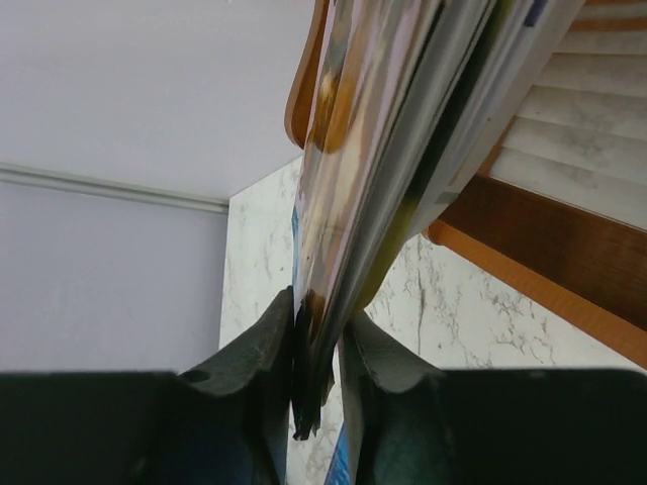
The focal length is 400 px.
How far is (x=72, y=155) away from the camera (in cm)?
64.7

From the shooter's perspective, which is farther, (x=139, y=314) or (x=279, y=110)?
(x=139, y=314)

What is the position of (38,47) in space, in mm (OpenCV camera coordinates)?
(-263, -182, 364)

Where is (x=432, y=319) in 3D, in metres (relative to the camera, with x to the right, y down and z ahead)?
(0.098, 0.067, 0.349)

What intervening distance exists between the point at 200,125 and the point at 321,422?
1.345ft

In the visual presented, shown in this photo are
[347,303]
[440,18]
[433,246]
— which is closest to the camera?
[440,18]

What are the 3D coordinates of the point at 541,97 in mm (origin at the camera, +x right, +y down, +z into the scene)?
(158, -105, 281)

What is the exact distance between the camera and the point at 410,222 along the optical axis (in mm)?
91

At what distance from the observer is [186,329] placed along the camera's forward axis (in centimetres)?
86.4

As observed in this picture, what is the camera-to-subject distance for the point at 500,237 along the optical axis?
285 millimetres

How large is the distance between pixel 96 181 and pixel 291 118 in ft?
2.298

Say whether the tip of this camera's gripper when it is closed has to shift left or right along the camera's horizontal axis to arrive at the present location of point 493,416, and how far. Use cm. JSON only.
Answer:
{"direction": "right", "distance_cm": 1.6}

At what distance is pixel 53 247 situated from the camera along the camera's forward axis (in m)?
0.747

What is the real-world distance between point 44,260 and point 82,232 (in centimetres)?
8.1

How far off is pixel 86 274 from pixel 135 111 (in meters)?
0.432

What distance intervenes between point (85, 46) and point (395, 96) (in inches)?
15.68

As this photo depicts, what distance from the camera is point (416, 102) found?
7.3cm

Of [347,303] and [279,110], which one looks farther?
[279,110]

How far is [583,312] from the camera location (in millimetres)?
221

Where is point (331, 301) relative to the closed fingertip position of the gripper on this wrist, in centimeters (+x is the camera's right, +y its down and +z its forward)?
(0.4, -0.6, -5.0)

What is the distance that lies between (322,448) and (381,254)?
0.448 m

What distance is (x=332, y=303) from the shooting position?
0.326ft

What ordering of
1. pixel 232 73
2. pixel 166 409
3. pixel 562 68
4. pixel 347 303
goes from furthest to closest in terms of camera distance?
pixel 232 73, pixel 562 68, pixel 347 303, pixel 166 409

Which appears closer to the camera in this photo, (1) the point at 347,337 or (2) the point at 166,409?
(2) the point at 166,409

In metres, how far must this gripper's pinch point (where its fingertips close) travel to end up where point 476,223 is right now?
0.198

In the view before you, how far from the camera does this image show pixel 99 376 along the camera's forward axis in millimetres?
34

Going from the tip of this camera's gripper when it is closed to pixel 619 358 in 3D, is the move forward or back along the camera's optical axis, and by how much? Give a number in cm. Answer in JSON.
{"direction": "forward", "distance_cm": 7.7}
